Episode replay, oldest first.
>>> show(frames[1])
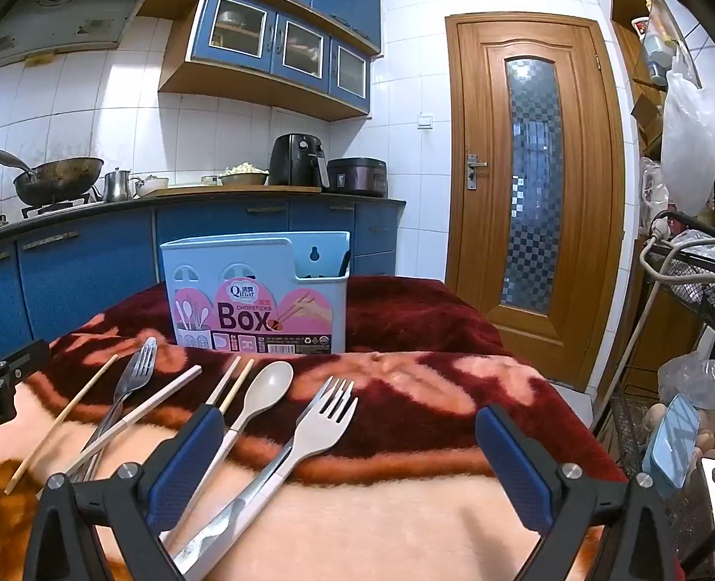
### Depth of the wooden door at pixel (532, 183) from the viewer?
117.8 cm

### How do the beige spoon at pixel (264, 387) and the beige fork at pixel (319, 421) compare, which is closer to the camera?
the beige fork

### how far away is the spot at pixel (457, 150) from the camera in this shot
134.1 cm

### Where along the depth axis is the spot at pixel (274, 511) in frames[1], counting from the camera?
11.0 cm

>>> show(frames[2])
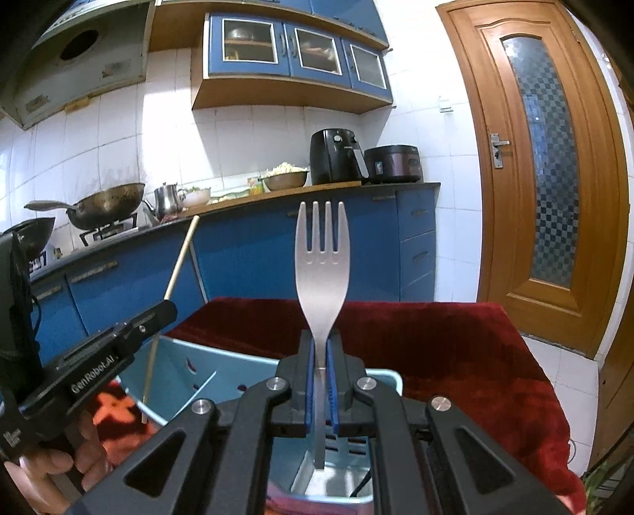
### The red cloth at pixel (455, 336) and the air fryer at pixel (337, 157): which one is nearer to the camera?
the red cloth

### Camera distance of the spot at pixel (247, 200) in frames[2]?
60.6 cm

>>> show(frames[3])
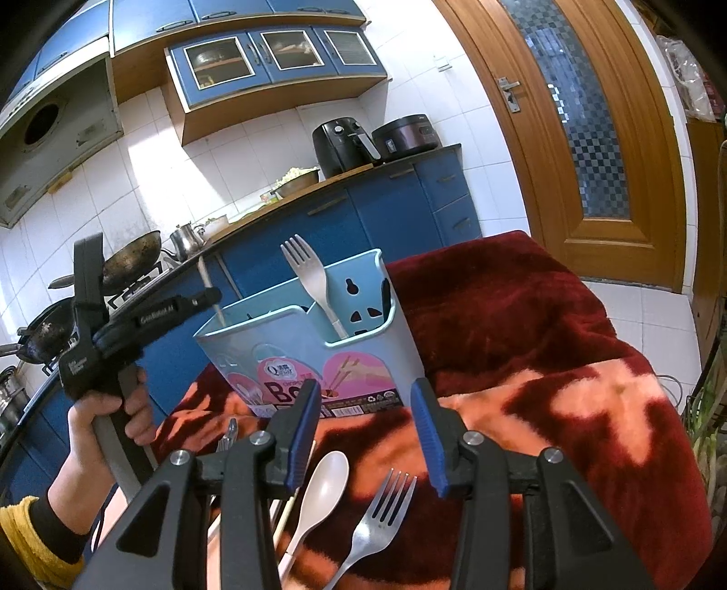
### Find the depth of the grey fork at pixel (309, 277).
22.8 cm

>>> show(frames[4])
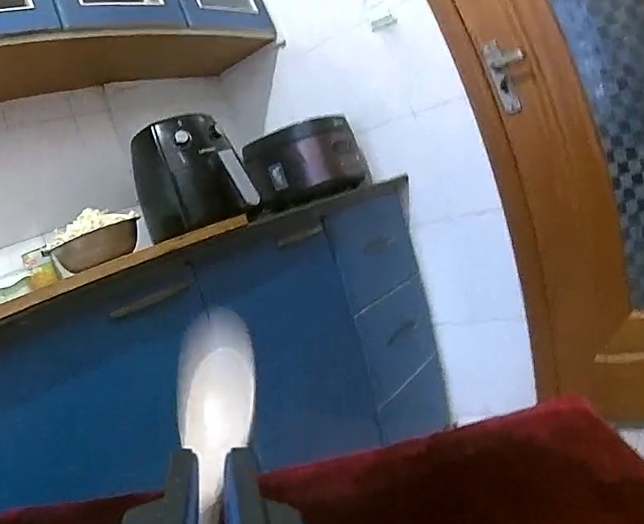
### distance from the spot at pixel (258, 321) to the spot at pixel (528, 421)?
61.5 cm

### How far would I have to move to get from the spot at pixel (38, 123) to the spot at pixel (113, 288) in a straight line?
71.9 cm

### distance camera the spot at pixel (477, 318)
136.9 cm

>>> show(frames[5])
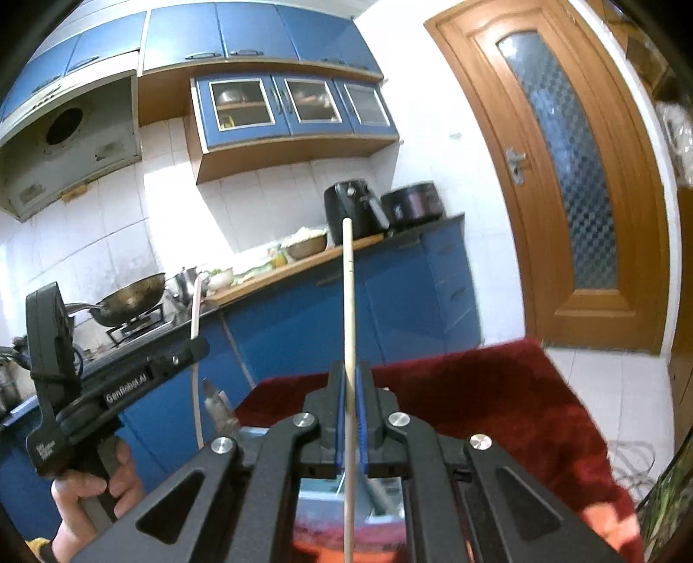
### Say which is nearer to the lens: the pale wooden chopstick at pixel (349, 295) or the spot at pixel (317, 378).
the pale wooden chopstick at pixel (349, 295)

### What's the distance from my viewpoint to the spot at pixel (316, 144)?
109.2 cm

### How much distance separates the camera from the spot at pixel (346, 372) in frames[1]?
24.2 cm

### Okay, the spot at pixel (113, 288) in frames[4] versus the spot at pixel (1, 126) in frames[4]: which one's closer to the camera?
the spot at pixel (113, 288) in frames[4]

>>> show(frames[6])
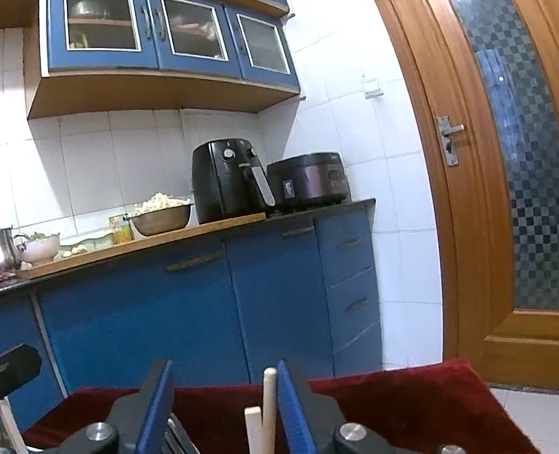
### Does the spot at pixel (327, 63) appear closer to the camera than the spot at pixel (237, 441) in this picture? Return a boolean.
false

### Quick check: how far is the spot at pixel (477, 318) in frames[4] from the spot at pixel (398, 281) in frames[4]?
27.3 cm

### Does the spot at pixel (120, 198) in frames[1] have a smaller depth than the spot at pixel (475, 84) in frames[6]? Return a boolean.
true

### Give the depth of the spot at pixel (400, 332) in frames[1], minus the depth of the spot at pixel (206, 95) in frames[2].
-39.3 cm

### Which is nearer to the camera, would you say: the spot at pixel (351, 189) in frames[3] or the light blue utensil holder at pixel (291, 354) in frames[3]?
the light blue utensil holder at pixel (291, 354) in frames[3]

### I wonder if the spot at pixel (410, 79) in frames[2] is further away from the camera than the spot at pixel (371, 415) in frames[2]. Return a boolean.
true

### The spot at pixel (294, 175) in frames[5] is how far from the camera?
127.1 cm

